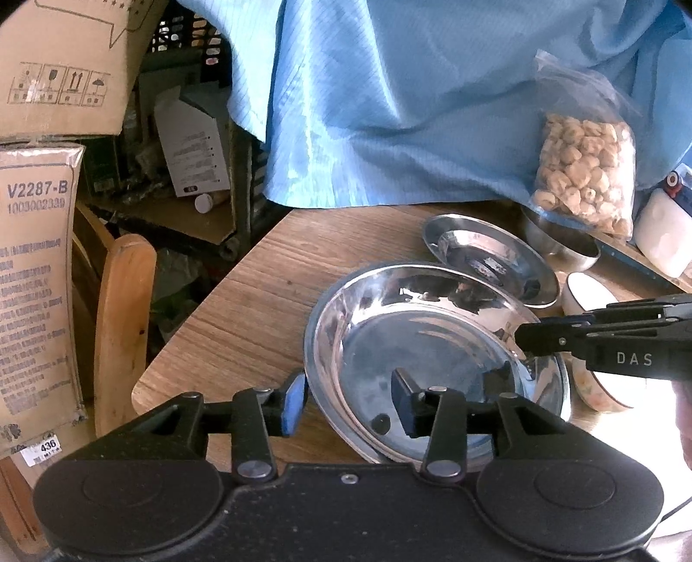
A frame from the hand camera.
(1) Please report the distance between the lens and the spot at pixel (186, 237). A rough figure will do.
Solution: It's about 0.35 m away.
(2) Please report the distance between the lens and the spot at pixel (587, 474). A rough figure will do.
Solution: It's about 0.05 m away.
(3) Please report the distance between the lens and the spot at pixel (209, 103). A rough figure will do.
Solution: It's about 0.32 m away.
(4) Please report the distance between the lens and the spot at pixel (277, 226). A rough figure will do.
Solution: It's about 0.32 m away.
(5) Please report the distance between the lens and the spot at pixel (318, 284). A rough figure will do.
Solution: It's about 0.27 m away.
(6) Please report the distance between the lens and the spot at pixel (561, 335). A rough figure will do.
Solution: It's about 0.16 m away.
